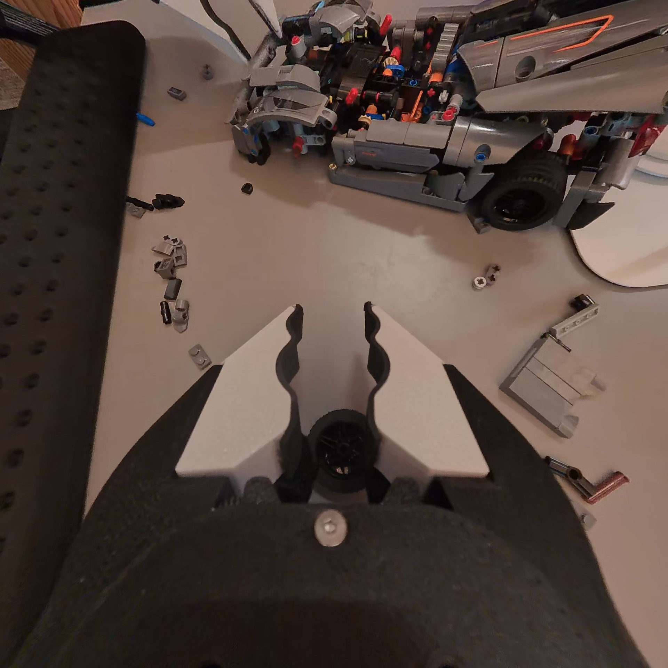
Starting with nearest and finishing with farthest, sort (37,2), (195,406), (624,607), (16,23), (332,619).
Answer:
(332,619)
(195,406)
(624,607)
(16,23)
(37,2)

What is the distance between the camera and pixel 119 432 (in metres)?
0.178

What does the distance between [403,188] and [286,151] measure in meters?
0.107

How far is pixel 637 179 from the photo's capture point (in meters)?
0.195

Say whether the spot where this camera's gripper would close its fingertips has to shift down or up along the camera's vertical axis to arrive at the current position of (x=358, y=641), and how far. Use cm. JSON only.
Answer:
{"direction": "down", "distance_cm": 5.6}

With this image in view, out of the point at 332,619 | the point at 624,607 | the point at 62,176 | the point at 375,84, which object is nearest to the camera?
the point at 332,619

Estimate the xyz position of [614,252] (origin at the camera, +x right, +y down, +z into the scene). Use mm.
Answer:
(183, -53, 182)

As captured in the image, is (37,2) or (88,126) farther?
(37,2)

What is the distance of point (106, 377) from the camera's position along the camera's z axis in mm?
190

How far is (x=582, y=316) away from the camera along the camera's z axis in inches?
6.63

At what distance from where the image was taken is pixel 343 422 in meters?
0.164

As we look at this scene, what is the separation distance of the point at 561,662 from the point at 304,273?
7.55 inches

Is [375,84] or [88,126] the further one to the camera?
[88,126]

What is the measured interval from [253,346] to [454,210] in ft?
0.598

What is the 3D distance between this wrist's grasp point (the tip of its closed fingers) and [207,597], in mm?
125

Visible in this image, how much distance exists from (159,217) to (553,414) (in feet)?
0.993

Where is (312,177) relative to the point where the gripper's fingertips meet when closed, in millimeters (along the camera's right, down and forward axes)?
(-18, -109, 70)

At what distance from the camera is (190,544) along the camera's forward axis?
47mm

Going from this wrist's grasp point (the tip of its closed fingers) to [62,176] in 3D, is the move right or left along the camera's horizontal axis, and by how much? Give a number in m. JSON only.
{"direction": "left", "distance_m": 0.209}

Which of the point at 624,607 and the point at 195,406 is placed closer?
the point at 195,406

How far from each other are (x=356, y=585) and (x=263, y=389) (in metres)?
0.052

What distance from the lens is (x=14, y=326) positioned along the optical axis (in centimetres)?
18.2

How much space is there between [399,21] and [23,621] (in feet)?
1.397

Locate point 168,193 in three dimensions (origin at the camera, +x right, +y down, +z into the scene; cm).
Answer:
(-13.4, -11.4, 22.8)

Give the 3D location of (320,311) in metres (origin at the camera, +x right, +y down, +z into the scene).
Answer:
(-0.009, -0.016, 0.191)

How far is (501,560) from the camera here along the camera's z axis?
0.046 metres

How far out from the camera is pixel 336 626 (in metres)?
0.039
